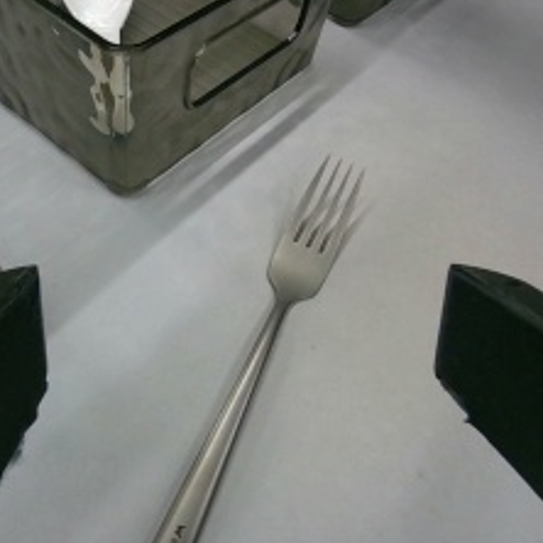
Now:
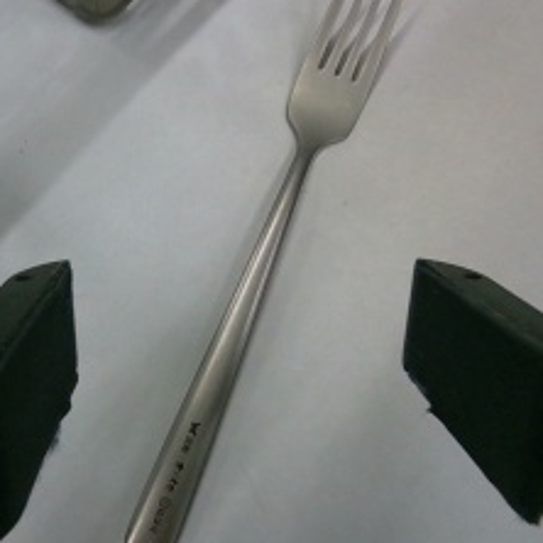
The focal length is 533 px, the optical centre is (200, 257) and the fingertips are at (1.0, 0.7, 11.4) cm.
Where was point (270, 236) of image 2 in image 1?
[251, 369]
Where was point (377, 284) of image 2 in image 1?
[339, 415]
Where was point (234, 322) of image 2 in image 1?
[217, 441]
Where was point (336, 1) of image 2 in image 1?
[307, 194]
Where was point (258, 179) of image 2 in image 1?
[242, 323]
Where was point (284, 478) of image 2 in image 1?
out of view
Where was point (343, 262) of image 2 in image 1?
[311, 395]
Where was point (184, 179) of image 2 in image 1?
[183, 319]
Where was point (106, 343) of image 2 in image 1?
[108, 451]
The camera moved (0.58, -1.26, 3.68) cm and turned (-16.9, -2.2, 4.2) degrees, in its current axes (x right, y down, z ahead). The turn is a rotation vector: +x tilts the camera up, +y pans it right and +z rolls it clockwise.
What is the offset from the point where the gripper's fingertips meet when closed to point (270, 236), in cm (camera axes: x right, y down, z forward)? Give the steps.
Match in image 1: (251, 369)
Lens distortion: small
Corrected for the turn = (251, 369) rotated by (16.9, 2.2, -4.2) degrees = (273, 206)
Disparity in y = 206 - 236 = -30 px
Pixels from centre = 206 - 257 = -51 px
Depth = (focal length × move down - pixels from centre × move ahead) / disparity = (533 × (-1.26) - (-51) × 3.68) / (-30) = (-671.58 - (-187.68)) / (-30) = -483.9 / (-30) = 16.1 cm
Right of the camera = (x - centre x) × depth / focal length = (270 - 200) × 16.1 / 533 = 2.1 cm
Down from the camera = (y - centre y) × depth / focal length = (236 - 257) × 16.1 / 533 = -0.6 cm
Offset = (right, down, depth) - fingertips = (2.1, -0.6, 16.1) - (1.0, 0.7, 11.4) = (1.1, -1.3, 4.7) cm
Between the fingers? no
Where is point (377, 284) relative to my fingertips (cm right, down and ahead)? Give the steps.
Match in image 1: (339, 415)
Lens distortion: small
Corrected for the turn = (339, 415) rotated by (16.9, 2.2, -4.2) degrees = (361, 243)
Disparity in y = 243 - 284 = -41 px
Pixels from centre = 243 - 257 = -14 px
Depth = (focal length × move down - pixels from centre × move ahead) / disparity = (533 × (-1.26) - (-14) × 3.68) / (-41) = (-671.58 - (-51.52)) / (-41) = -620.06 / (-41) = 15.1 cm
Right of the camera = (x - centre x) × depth / focal length = (377 - 200) × 15.1 / 533 = 5.0 cm
Down from the camera = (y - centre y) × depth / focal length = (284 - 257) × 15.1 / 533 = 0.8 cm
Offset = (right, down, depth) - fingertips = (5.0, 0.8, 15.1) - (1.0, 0.7, 11.4) = (4.0, 0.1, 3.7) cm
Between the fingers? no
